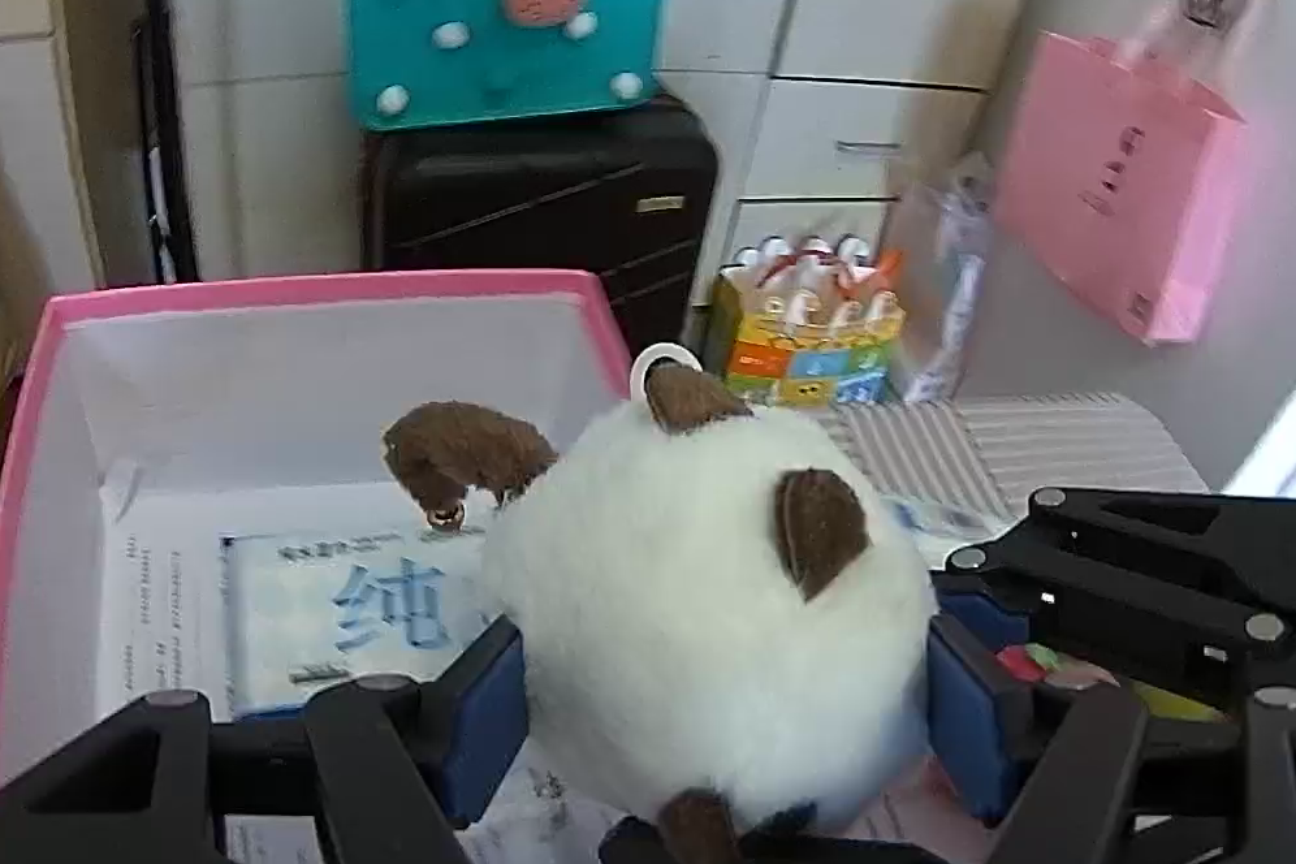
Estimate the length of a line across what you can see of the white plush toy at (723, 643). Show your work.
Real span ≈ 7.0 cm
Edges: (604, 415), (820, 827)
Span in the image = √((820 - 604)² + (827 - 415)²) = 465 px
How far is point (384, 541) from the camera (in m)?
0.346
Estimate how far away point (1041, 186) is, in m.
1.050
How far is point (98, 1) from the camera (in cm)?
90.3
